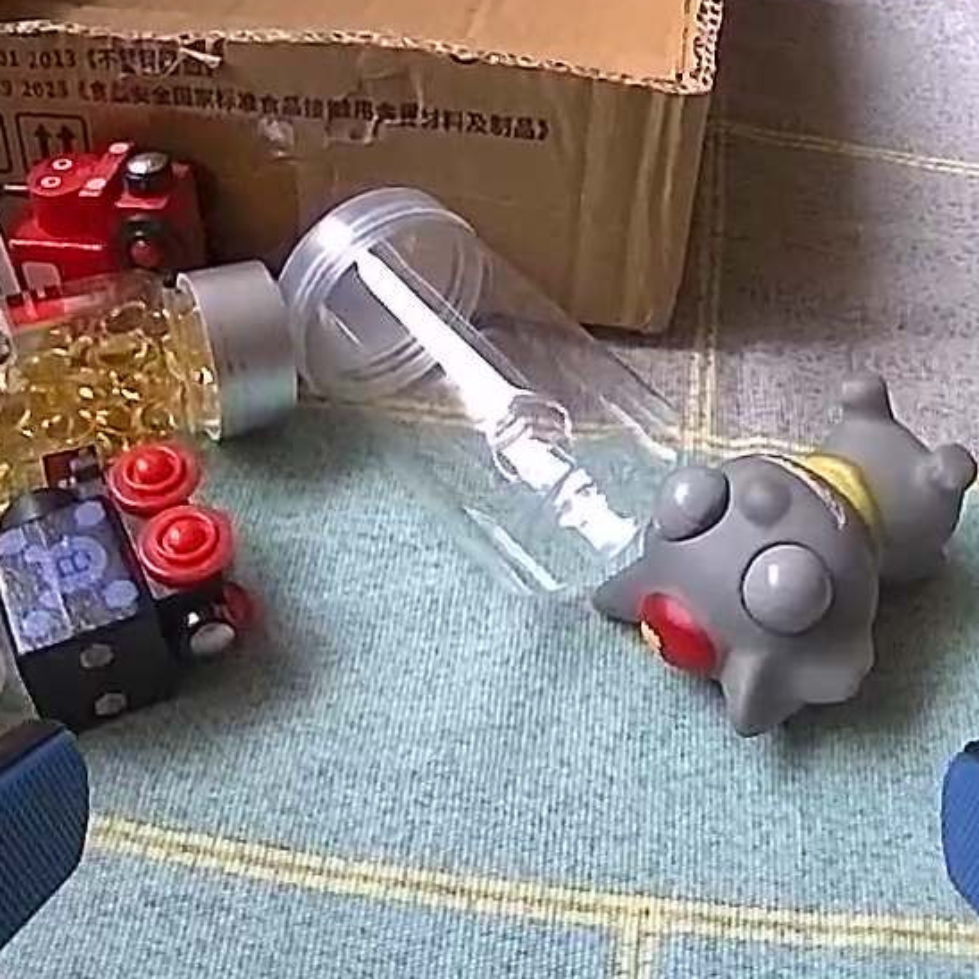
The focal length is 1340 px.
Query: If the robot must leave behind whichever item appears nearer the bottom of the photo, which of the red toy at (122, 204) or the black toy train block at (113, 583) does it take?
Result: The red toy
Query: Sorting detections by x ascending, would the red toy come after or before an object sitting exactly at the image centre?
Result: Before
Query: If the red toy were pushed directly away from the centre of the photo, which way would it move in the image, right or left?
Result: Left
